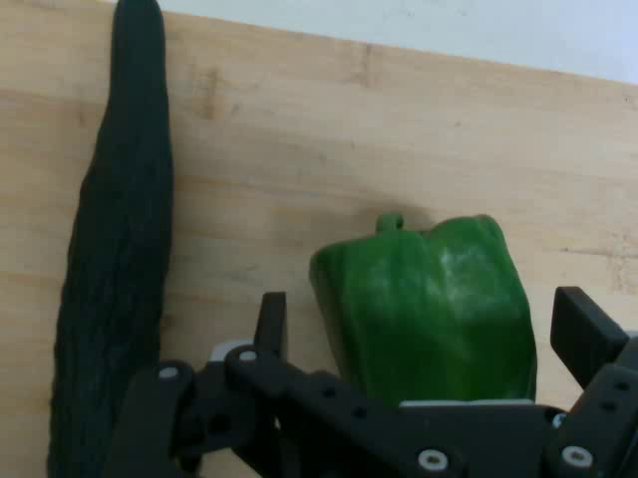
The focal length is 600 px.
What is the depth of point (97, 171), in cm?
23.0
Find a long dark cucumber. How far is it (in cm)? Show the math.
Location: (107, 339)
Endpoints: (71, 235), (170, 246)
Span in the image = √((170 − 71)² + (246 − 235)²) = 100 px
Real span ≈ 3.6 cm
Depth = focal length × real span / span in the image = 600 × 3.6 / 100 = 21.6 cm
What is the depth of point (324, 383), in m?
0.119
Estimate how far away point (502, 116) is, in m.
0.255
